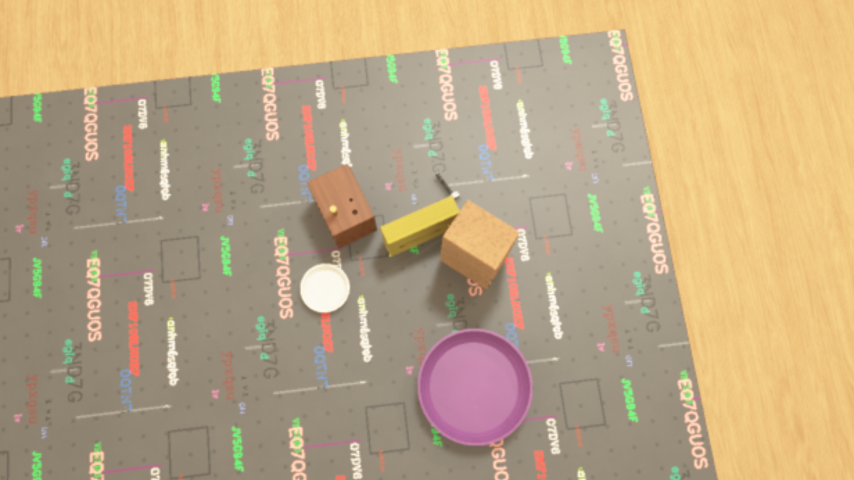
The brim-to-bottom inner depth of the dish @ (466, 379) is 1.8 cm.
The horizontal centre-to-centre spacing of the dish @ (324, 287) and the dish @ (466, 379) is 20.4 cm.
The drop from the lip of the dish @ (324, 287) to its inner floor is 0.8 cm.
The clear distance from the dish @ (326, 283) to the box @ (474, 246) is 11.0 cm.
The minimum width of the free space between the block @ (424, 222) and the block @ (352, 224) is 1.5 cm.
